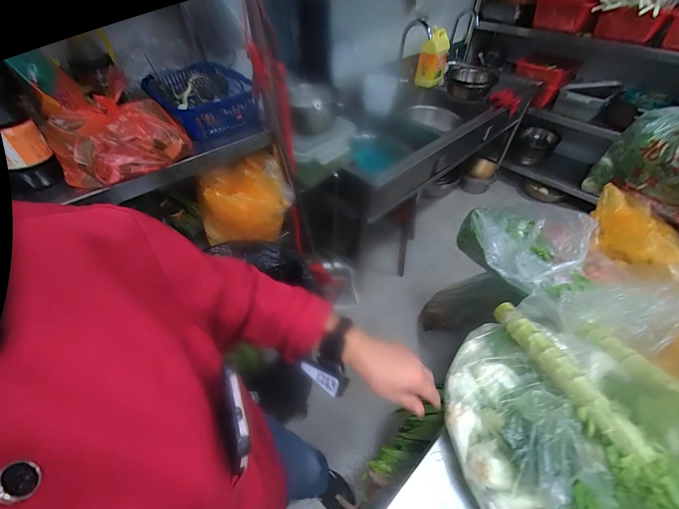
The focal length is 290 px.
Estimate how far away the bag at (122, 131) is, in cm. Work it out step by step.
Opposite edges: (40, 130), (184, 131)
Real size: about 32.6 cm
Size in the image = sqrt((184 - 40)^2 + (131 - 130)^2) = 144 px
Distance = focal length * real size / size in the image = 290 * 32.6 / 144 = 65.7 cm
